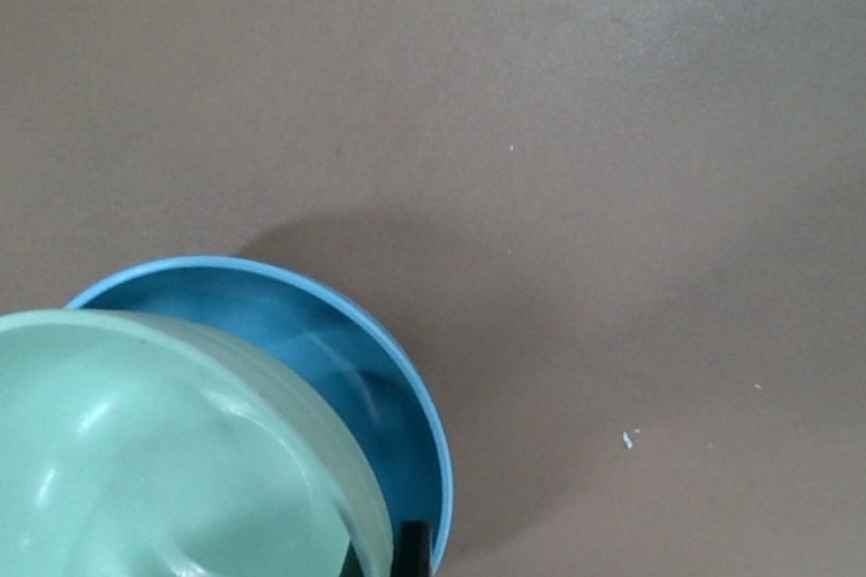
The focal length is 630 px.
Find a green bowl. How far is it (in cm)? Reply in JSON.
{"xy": [125, 474], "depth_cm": 18.3}
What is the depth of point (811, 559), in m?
0.223
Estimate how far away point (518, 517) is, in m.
0.227
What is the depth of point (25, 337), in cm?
13.7
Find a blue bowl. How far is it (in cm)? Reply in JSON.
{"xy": [269, 307], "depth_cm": 20.3}
